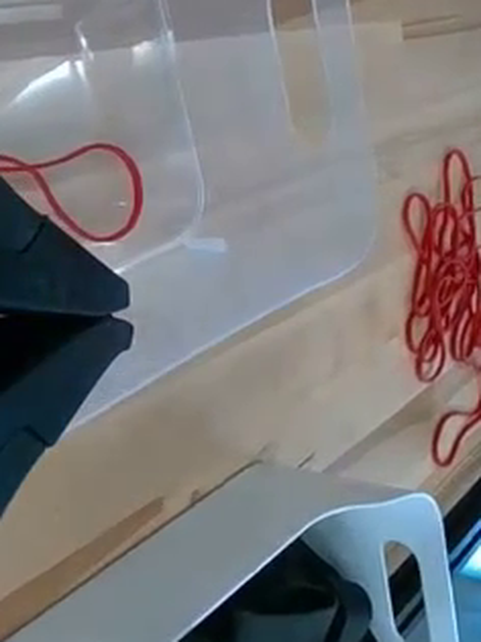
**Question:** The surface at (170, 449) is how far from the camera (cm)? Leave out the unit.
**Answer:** 28.2

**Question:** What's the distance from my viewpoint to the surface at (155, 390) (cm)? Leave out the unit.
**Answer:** 27.4

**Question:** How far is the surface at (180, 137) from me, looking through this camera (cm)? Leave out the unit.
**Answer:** 26.6

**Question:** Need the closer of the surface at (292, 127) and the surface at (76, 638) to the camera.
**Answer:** surface at (76, 638)

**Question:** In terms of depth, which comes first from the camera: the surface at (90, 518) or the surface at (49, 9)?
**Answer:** surface at (49, 9)

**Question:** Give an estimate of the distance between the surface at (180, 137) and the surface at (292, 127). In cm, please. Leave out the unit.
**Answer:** 7.1

